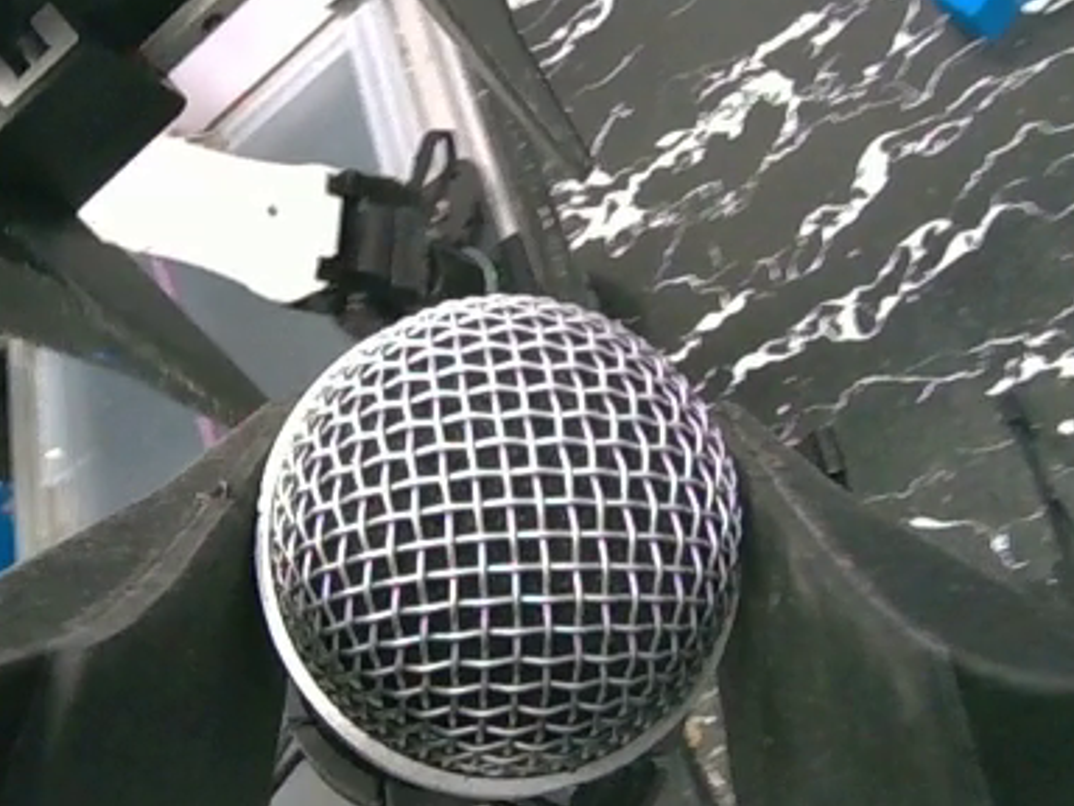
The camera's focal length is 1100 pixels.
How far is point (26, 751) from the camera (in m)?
0.060
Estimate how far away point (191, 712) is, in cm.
9.0
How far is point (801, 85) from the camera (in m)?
0.598
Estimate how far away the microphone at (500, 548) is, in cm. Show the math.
Actual size ≈ 5.1 cm
Edge pixels: (500, 298), (500, 801)
Size in the image = 801 - 298 = 503 px
Depth = focal length · actual size / size in the image = 1100 · 5.1 / 503 = 11.2 cm
